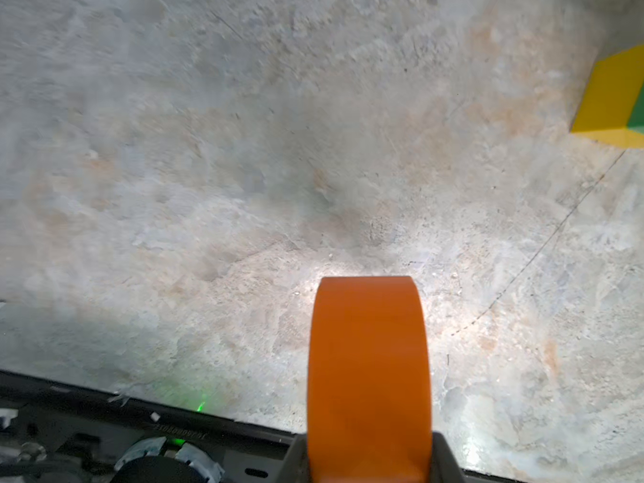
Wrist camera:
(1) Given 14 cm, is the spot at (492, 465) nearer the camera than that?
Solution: no
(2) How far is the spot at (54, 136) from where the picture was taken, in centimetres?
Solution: 19.3
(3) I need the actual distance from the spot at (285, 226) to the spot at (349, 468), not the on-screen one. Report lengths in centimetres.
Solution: 12.9
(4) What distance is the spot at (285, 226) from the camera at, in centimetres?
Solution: 18.7
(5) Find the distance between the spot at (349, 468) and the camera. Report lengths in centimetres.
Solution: 7.6
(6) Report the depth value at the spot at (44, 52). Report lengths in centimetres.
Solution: 18.4
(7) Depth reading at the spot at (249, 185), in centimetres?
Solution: 18.5
